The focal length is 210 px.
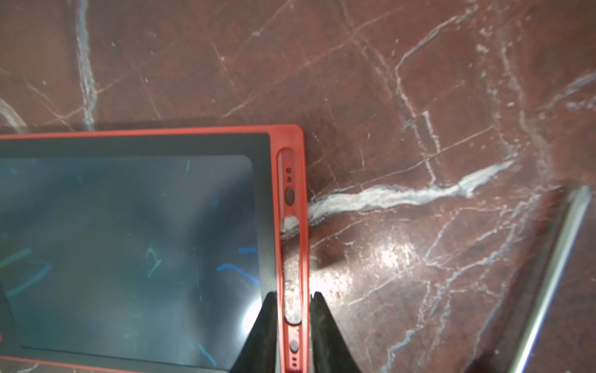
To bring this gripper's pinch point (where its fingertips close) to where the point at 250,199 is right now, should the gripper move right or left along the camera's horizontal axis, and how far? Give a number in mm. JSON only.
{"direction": "left", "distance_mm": 21}

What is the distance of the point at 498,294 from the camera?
0.10 meters

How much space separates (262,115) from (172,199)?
0.06 meters

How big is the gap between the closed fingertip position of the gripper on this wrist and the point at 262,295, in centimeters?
2.5

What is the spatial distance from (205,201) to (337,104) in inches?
3.04

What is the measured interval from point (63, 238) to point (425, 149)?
0.652ft

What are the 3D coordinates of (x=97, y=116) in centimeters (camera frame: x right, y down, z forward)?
(-10.0, -3.2, 10.7)

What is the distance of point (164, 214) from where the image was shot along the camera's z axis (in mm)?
110

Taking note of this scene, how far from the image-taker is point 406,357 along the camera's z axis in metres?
0.11

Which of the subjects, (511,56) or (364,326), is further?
(364,326)

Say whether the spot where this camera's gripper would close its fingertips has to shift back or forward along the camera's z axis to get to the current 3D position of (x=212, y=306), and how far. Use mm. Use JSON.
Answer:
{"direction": "forward", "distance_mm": 23}

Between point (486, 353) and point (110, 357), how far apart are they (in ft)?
0.73

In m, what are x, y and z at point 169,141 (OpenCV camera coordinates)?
(-0.060, -0.019, 0.102)

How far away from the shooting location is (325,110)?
9.3 cm

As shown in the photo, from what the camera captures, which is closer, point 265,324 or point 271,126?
point 265,324

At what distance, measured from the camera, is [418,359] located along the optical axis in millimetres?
114

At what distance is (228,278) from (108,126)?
0.10 meters

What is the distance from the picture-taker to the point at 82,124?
0.11 meters

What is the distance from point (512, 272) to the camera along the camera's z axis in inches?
3.87

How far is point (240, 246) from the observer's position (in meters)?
0.11

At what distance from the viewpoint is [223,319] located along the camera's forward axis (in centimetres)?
12.0

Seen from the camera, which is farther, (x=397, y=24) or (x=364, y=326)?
(x=364, y=326)

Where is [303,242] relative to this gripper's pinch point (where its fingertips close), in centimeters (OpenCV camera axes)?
(0.5, -2.3, 1.0)

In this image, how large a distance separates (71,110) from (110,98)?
0.02 m

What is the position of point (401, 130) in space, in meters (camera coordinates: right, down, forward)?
(0.047, -0.022, 0.091)
